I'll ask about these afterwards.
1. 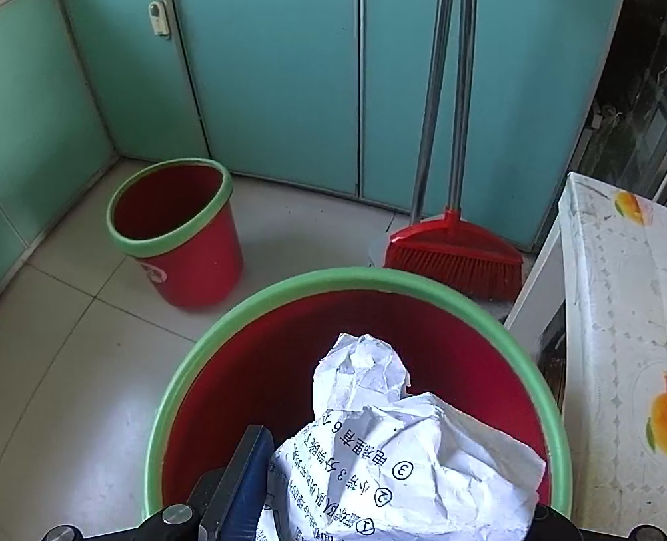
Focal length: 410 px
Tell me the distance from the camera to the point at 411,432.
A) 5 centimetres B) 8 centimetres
B
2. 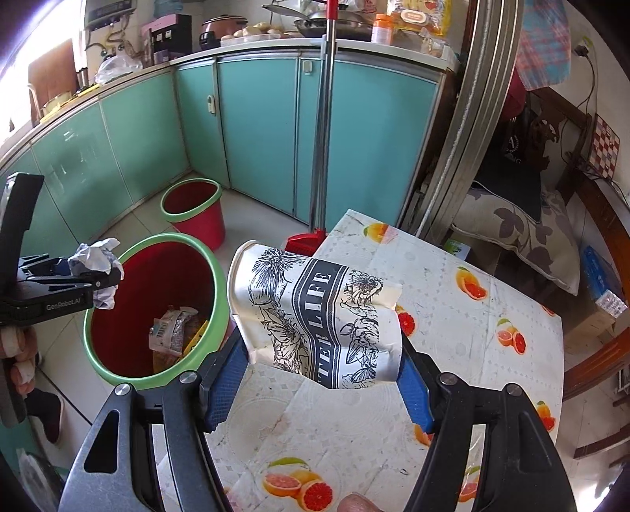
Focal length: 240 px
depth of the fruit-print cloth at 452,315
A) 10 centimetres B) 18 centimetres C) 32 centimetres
C
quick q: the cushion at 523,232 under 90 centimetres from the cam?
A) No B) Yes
B
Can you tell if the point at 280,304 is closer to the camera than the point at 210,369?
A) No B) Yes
A
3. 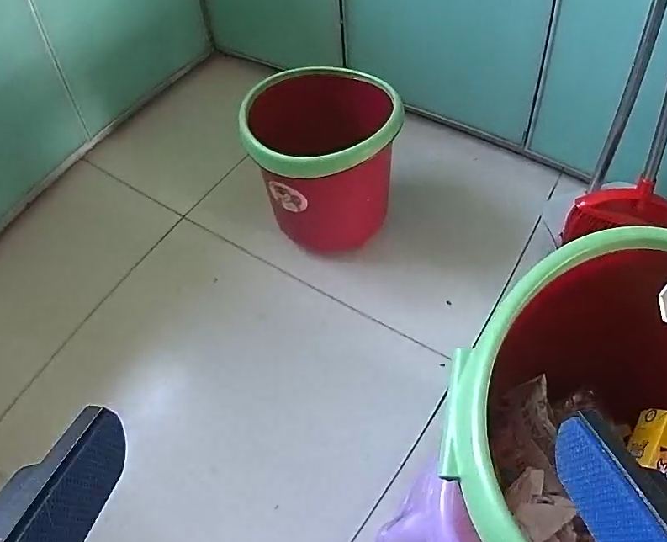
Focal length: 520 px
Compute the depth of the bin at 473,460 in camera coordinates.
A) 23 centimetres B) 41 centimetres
A
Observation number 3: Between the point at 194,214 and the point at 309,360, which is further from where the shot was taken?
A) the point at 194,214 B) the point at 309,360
A
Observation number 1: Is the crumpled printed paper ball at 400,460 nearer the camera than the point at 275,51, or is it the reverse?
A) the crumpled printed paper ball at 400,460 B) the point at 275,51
A
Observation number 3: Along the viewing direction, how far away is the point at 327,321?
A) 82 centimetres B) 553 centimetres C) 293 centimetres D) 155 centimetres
A
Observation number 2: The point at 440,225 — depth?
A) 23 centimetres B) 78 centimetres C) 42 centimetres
C
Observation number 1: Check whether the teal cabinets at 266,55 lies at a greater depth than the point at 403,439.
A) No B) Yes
B
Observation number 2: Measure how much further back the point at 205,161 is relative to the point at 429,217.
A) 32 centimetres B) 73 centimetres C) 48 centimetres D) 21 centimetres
B
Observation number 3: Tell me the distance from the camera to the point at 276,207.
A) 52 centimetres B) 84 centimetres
B
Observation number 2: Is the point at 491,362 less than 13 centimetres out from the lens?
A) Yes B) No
B
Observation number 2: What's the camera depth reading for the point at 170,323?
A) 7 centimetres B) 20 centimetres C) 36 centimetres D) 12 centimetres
C
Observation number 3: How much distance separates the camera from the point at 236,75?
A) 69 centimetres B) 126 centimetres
B
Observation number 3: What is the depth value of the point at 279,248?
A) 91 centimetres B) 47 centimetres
A
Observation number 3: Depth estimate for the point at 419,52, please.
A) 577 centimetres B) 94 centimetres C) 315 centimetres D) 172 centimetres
B
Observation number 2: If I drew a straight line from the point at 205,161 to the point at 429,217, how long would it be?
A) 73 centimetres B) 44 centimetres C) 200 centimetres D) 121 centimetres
D
